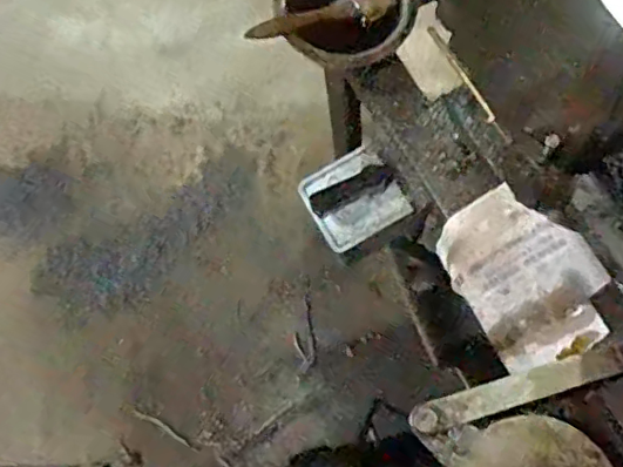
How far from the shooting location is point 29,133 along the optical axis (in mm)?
1269

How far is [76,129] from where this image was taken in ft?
4.394

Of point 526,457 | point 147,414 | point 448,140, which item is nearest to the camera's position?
point 526,457

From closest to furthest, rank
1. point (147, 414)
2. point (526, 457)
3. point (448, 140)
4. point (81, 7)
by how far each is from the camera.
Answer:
point (526, 457) → point (448, 140) → point (81, 7) → point (147, 414)

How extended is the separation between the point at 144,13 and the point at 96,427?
0.811 meters

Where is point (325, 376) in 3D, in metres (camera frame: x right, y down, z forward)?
(0.029, 0.274, 1.296)

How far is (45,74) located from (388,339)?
0.812 metres

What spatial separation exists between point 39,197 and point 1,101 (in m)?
0.209

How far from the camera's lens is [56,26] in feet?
3.797

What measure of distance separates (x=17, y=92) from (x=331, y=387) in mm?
793

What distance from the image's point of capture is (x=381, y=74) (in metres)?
0.653

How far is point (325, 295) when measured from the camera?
4.343ft

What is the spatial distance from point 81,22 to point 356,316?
0.744 m

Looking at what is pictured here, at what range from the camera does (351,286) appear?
1308 millimetres

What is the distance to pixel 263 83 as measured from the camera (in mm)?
1429

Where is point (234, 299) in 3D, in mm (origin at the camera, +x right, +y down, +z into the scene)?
(-156, 134, 1373)

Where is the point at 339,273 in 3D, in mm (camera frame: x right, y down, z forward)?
(58, 80, 1330)

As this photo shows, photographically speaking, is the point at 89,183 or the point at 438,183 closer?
the point at 438,183

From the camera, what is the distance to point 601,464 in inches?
15.45

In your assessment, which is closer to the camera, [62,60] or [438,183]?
[438,183]

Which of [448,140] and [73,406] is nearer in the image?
[448,140]

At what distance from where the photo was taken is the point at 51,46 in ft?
3.865

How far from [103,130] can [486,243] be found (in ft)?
3.241
